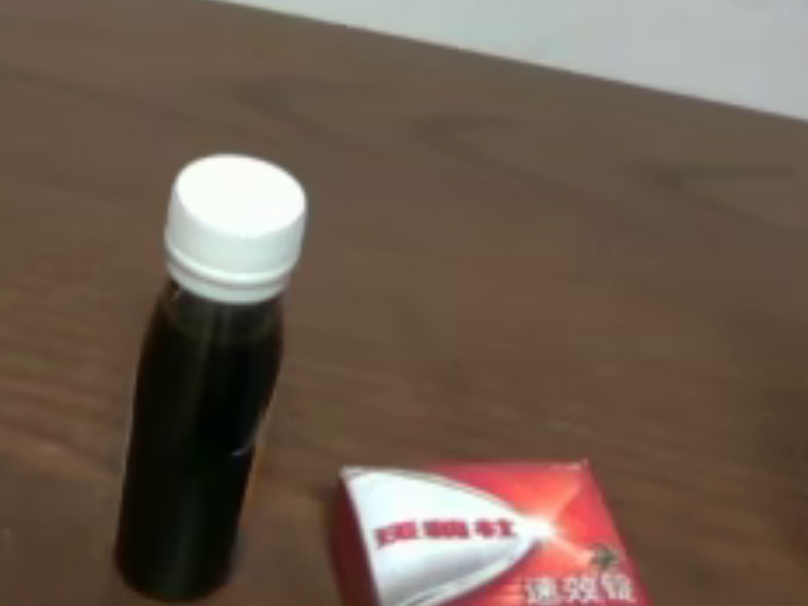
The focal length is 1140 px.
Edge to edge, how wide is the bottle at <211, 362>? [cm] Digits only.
3.0
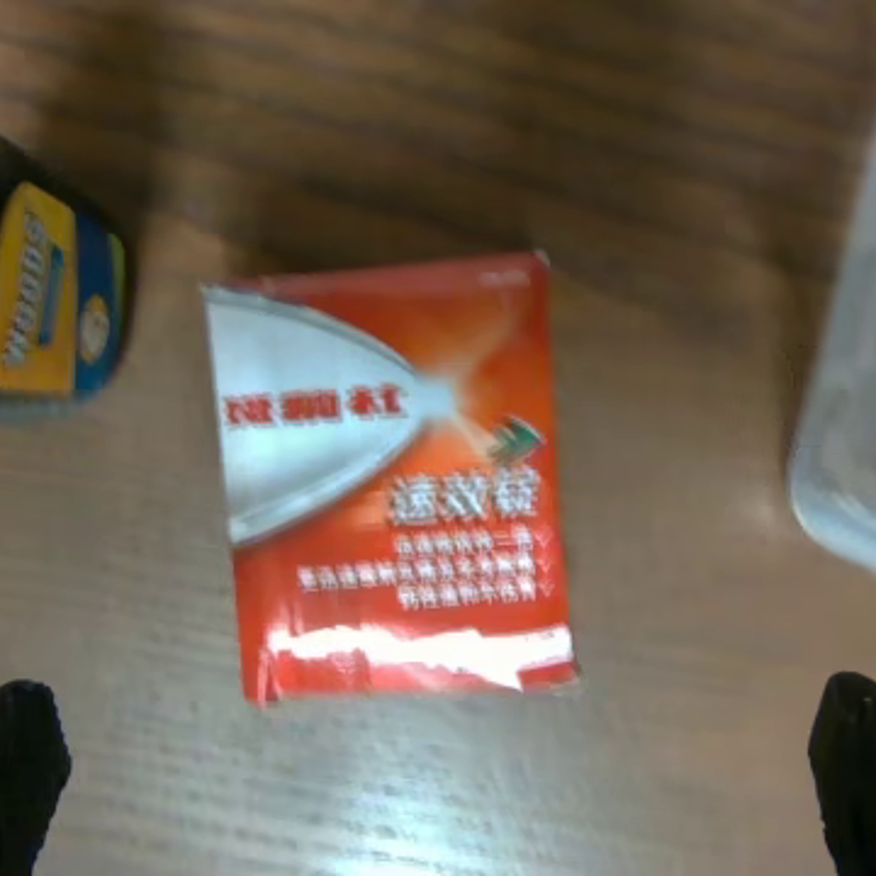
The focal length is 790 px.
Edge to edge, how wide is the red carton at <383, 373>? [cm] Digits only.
6.5
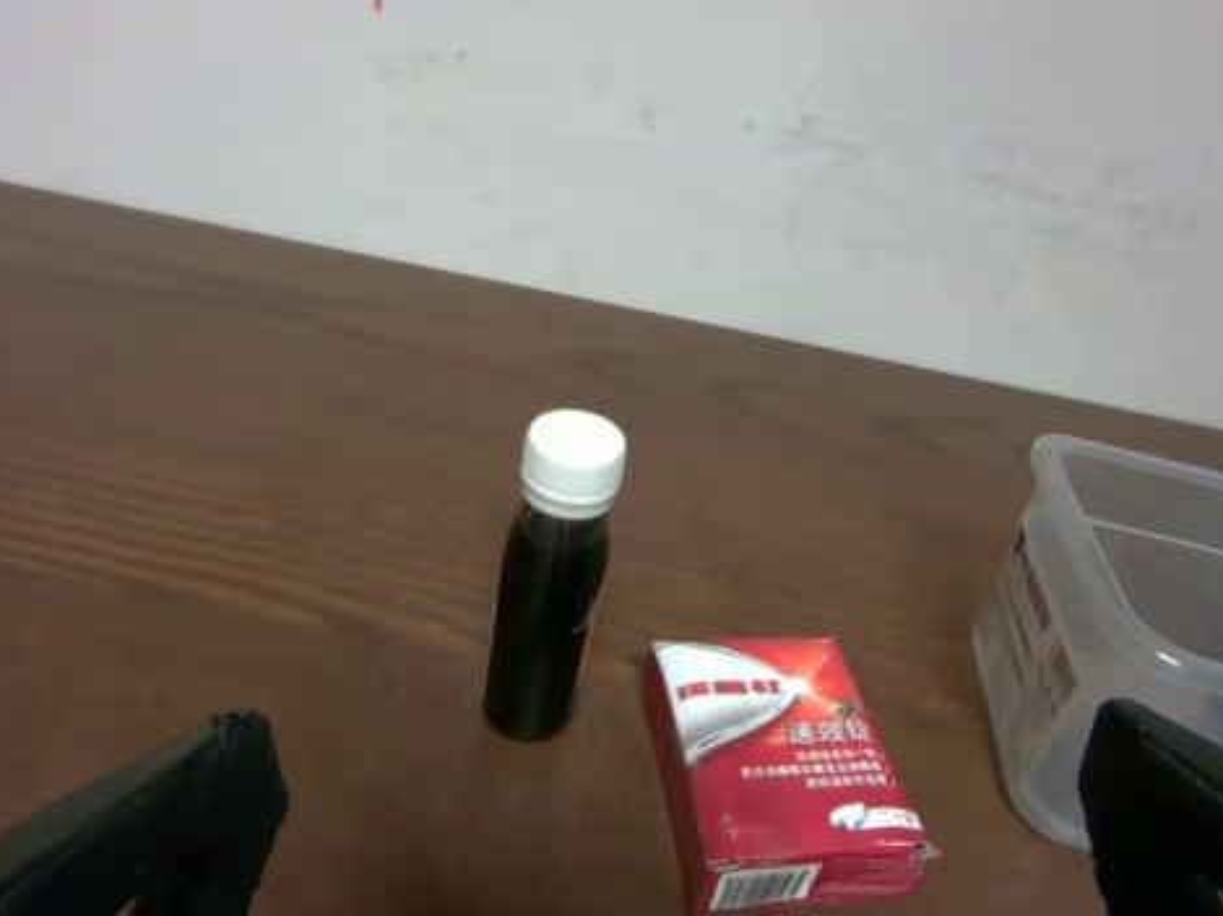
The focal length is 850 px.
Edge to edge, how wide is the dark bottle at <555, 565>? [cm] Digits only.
2.9
